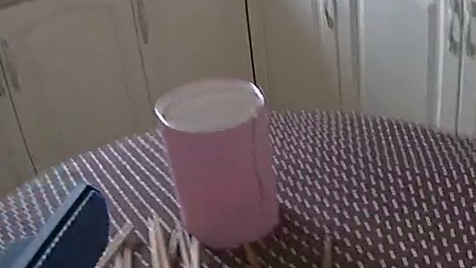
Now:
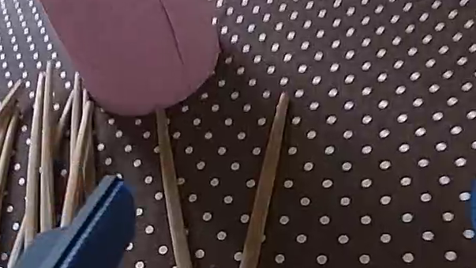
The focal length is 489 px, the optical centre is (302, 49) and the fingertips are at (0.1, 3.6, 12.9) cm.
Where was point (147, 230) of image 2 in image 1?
out of view
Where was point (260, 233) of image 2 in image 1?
out of view
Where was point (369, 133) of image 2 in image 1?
[393, 259]
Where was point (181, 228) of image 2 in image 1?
out of view
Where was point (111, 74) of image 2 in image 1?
[217, 222]
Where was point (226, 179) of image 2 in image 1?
out of view
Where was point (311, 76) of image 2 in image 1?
[345, 227]
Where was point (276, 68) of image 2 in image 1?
[320, 222]
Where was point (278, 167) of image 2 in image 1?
out of view
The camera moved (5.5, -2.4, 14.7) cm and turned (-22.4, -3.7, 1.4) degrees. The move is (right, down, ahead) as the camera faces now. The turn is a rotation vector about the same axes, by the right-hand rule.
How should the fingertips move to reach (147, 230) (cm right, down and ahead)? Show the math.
In image 1: out of view, so can't triangulate
Depth by eye ≈ 18.8 cm
Right of the camera ≈ -6.5 cm
Down from the camera ≈ 7.6 cm
From the fingertips = (right, down, depth) - fingertips = (-6.5, 7.6, 18.8) - (0.1, 3.6, 12.9) = (-6.6, 4.0, 5.9) cm
If I closed now, would that point be between the fingertips? no
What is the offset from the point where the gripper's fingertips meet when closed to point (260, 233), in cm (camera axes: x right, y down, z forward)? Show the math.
In image 1: out of view, so can't triangulate
Depth by eye ≈ 18.0 cm
Right of the camera ≈ -1.7 cm
Down from the camera ≈ 7.2 cm
From the fingertips = (right, down, depth) - fingertips = (-1.7, 7.2, 18.0) - (0.1, 3.6, 12.9) = (-1.8, 3.6, 5.1) cm
If I closed now, would that point be between the fingertips? no
